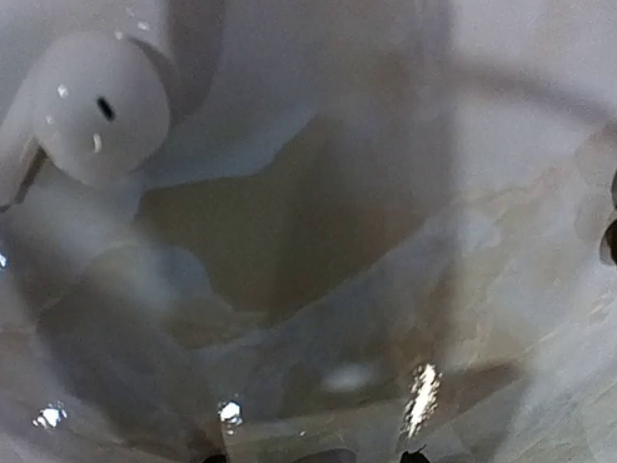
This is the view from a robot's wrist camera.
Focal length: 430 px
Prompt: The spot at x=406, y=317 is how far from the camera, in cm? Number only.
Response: 7.4

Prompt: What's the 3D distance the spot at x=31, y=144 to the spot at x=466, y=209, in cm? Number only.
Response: 6.6

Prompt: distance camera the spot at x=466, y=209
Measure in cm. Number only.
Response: 6.5

